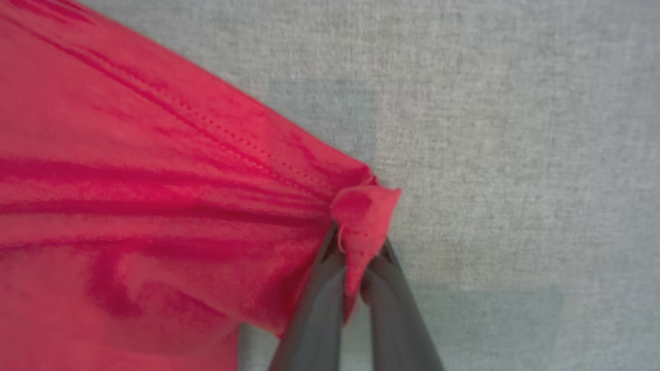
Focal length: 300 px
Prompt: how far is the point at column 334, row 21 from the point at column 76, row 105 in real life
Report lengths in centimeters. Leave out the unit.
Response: 7.8

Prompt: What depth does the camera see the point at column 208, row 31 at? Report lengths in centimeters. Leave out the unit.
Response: 8.9

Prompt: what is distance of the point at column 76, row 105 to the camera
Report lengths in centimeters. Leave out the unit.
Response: 8.6

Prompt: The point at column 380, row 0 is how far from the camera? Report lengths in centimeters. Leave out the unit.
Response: 8.9

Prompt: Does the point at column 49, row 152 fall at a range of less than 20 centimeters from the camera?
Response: Yes

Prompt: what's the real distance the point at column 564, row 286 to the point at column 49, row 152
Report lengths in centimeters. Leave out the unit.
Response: 17.5

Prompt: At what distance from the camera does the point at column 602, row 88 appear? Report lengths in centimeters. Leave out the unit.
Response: 9.3

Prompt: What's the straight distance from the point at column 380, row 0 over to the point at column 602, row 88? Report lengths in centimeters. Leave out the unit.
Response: 8.0

